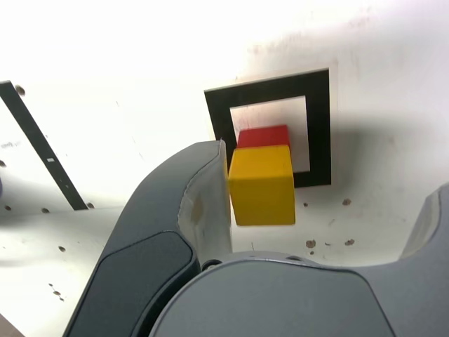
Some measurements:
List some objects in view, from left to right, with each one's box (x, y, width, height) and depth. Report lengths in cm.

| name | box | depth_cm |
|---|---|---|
| yellow cube | [229, 145, 66, 81] | 17.6 |
| red cube | [236, 125, 54, 24] | 21.9 |

